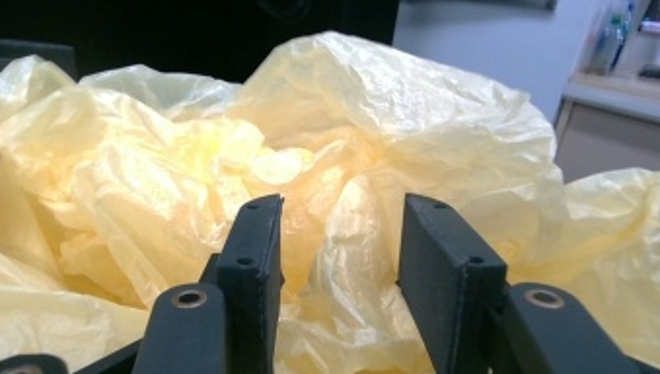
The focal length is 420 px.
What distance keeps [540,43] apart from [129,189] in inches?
58.74

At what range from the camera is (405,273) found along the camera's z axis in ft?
0.343

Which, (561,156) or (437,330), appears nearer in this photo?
(437,330)

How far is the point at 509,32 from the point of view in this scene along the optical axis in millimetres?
1422

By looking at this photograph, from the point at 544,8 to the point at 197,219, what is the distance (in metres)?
1.490

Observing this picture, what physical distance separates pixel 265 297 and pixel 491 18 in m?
1.592

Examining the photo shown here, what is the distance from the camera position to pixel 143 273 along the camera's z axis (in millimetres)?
122

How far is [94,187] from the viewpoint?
129 millimetres

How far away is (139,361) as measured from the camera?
54 mm

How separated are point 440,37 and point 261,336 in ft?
5.540

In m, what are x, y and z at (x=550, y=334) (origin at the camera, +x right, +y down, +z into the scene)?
(0.032, 0.021, 0.062)

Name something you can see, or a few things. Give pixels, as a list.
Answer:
- yellow bag [353,252]

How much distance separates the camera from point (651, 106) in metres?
1.188

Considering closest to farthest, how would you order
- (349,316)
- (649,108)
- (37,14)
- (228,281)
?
(228,281)
(349,316)
(37,14)
(649,108)

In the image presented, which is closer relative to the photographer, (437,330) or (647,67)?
(437,330)

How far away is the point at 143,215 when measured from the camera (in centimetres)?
12.2

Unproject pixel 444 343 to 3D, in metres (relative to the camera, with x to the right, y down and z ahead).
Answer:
(0.022, 0.030, 0.080)

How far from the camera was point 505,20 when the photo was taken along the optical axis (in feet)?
4.659
